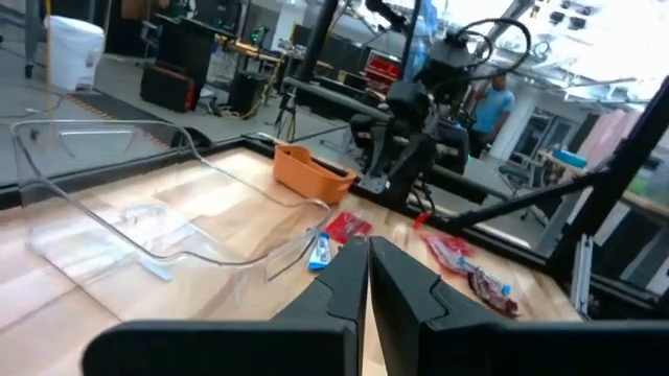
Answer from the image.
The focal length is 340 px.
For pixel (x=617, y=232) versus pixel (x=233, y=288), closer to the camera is pixel (x=233, y=288).
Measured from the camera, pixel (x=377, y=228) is 61.7 centimeters away.
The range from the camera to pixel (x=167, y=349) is 3.6 centimeters.
